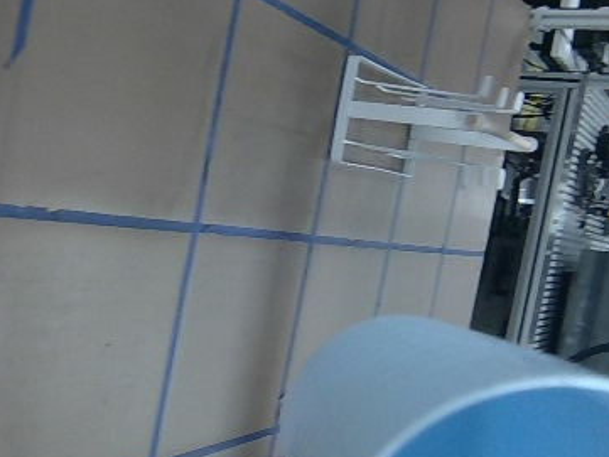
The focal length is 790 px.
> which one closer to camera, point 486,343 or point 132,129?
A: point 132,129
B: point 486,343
B
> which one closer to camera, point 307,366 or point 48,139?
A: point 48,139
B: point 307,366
B
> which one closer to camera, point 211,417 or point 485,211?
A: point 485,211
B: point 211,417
B
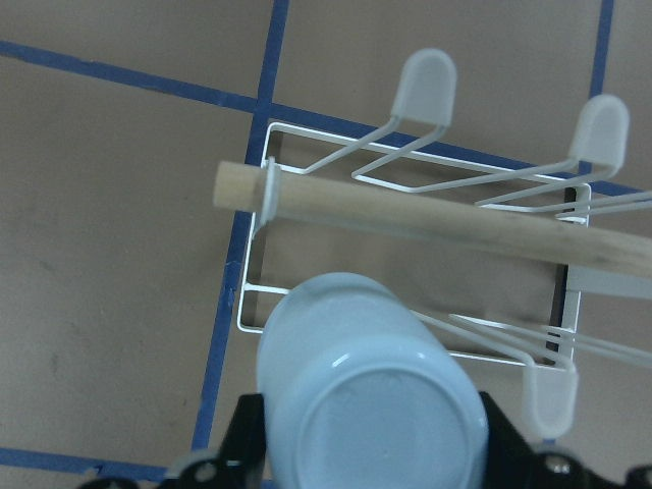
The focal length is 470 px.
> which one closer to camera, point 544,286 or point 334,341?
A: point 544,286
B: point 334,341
B
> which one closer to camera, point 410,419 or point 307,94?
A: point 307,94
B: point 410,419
B
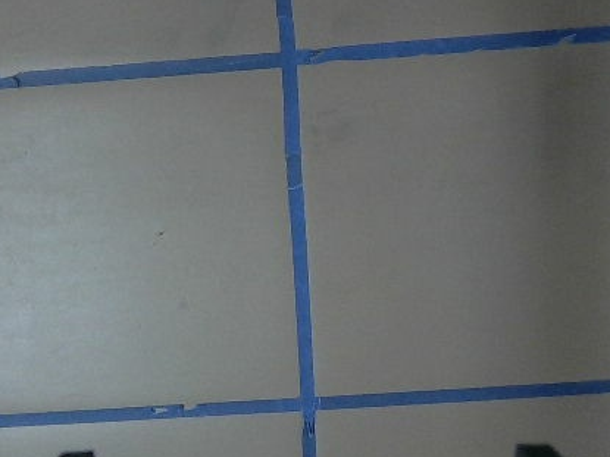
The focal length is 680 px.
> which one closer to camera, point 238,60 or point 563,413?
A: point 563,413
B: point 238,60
B
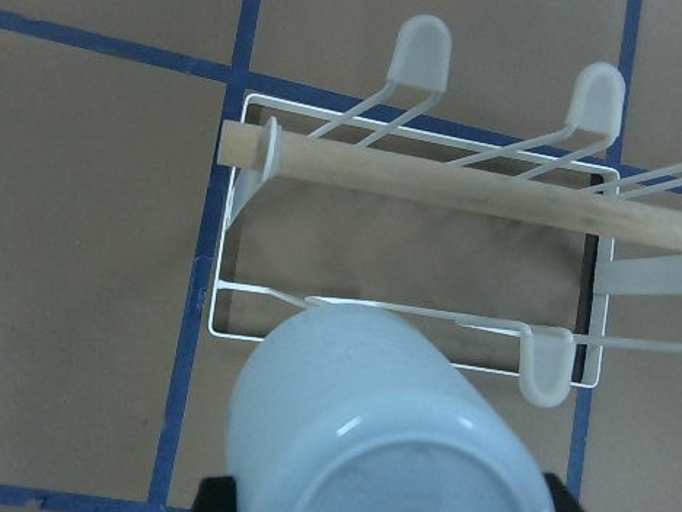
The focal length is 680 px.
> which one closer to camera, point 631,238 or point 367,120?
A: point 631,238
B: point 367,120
A
